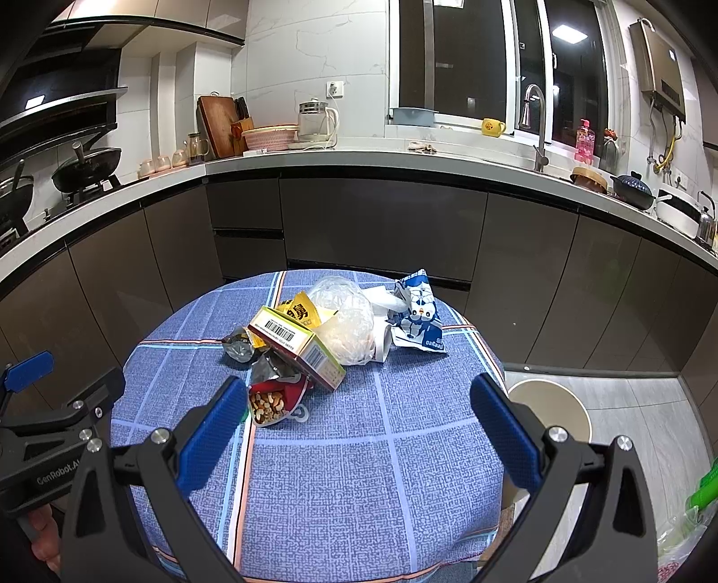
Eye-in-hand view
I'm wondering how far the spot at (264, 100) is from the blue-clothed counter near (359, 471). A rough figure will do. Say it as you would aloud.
one hundred seventy centimetres
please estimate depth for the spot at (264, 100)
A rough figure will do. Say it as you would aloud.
one hundred twenty centimetres
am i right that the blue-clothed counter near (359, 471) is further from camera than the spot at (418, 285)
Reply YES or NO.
NO
